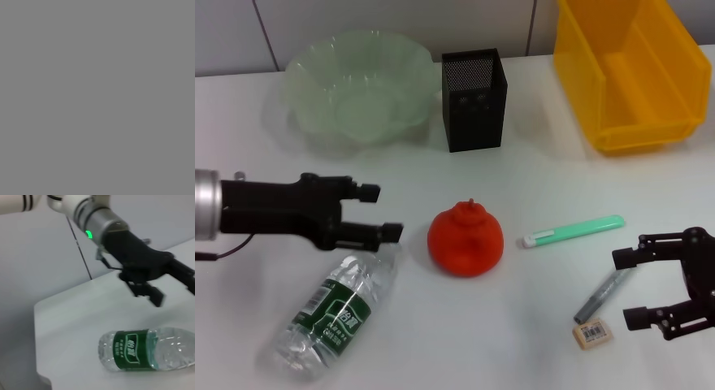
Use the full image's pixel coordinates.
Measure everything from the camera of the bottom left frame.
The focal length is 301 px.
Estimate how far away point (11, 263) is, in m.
0.85
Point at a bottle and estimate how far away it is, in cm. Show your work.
Location: (155, 350)
Opposite edges: (160, 328), (161, 370)
Size in pixels = √((161 - 160)² + (370 - 328)²) = 42 px
Real size ≈ 6.1 cm
Distance from the camera = focal length · real size / size in pixels = 301 · 6.1 / 42 = 43.7 cm
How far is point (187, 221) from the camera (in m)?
0.96
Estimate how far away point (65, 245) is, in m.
0.88
